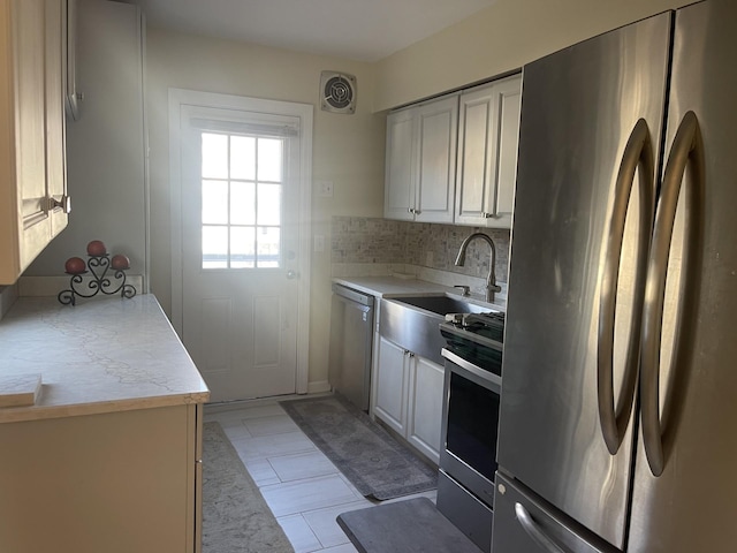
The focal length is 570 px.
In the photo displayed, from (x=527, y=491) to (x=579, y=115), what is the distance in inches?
37.9

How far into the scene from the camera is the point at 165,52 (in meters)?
3.49

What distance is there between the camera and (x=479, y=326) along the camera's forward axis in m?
2.37

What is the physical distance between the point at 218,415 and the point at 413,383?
143 centimetres

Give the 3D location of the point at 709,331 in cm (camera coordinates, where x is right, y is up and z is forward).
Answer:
(61, -10, 102)

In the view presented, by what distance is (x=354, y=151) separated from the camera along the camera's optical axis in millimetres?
4102

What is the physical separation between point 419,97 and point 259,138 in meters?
1.11

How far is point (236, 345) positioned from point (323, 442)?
39.2 inches

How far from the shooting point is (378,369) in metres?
3.53

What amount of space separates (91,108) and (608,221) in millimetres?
2590

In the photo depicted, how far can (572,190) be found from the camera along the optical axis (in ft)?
4.29

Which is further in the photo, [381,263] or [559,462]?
[381,263]

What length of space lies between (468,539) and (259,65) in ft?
10.1

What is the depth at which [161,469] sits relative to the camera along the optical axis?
4.96 ft

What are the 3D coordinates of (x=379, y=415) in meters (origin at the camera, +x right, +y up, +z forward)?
(0.07, -0.86, 3.54)

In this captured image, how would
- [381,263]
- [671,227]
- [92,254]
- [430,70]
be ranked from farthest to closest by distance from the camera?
1. [381,263]
2. [430,70]
3. [92,254]
4. [671,227]

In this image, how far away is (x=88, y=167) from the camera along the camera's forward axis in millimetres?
2854

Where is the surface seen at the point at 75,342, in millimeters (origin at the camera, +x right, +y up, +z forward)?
(-1023, -231, 1984)

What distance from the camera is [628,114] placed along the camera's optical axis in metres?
1.17

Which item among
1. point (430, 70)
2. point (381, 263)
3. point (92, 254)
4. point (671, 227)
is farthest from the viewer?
point (381, 263)

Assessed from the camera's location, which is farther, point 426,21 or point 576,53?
point 426,21

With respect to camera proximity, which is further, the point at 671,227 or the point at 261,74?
the point at 261,74

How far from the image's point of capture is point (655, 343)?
3.51 feet
